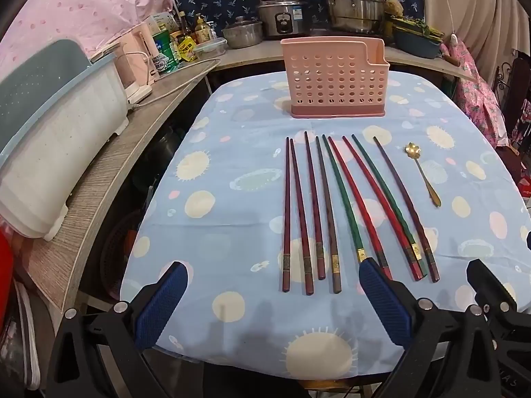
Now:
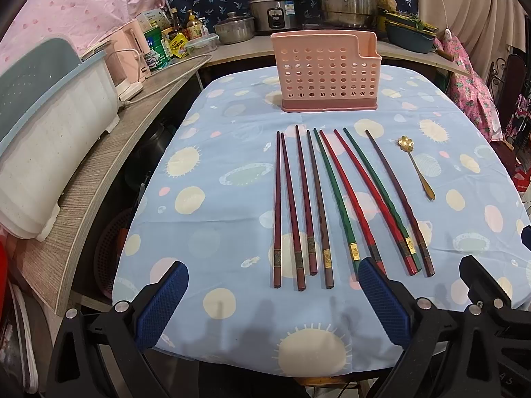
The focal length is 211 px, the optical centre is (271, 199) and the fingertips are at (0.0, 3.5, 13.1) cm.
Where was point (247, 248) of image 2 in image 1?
[257, 252]
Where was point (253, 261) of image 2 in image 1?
[262, 265]
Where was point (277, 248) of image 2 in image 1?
[286, 253]
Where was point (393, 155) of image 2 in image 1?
[401, 162]
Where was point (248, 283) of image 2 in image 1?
[257, 287]
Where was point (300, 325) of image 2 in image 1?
[308, 329]
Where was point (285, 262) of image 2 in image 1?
[294, 267]
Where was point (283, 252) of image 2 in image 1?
[292, 257]
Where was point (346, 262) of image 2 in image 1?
[354, 268]
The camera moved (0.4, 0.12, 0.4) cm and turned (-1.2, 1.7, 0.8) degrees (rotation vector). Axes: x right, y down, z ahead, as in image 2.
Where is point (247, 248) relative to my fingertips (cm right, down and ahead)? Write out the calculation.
Match in image 1: (257, 252)
Lens distortion: small
With the camera's turn undone = (257, 252) rotated by (1.2, -1.7, -0.8) degrees = (251, 248)
Shift in x = 251 - 247 = 4 px, too small to triangulate
Depth by eye ≈ 22.4 cm
Right of the camera = (x - centre x) * depth / focal length = (247 - 271) * 22.4 / 211 = -2.5 cm
Down from the camera = (y - centre y) * depth / focal length = (248 - 199) * 22.4 / 211 = 5.2 cm
From the fingertips = (right, down, depth) - fingertips = (-2.5, 5.2, 22.4) - (0.0, 3.5, 13.1) = (-2.5, 1.7, 9.3) cm
Between the fingers? no
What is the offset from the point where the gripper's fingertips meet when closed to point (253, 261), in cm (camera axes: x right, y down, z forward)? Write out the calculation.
Match in image 1: (262, 265)
Lens distortion: small
With the camera's turn undone = (262, 265) rotated by (1.2, -1.7, -0.8) degrees = (257, 260)
Shift in x = 257 - 253 = 4 px, too small to triangulate
Depth by eye ≈ 21.4 cm
Right of the camera ≈ -1.9 cm
Down from the camera ≈ 6.5 cm
From the fingertips = (right, down, depth) - fingertips = (-1.9, 6.5, 21.4) - (0.0, 3.5, 13.1) = (-1.9, 3.0, 8.3) cm
Between the fingers? no
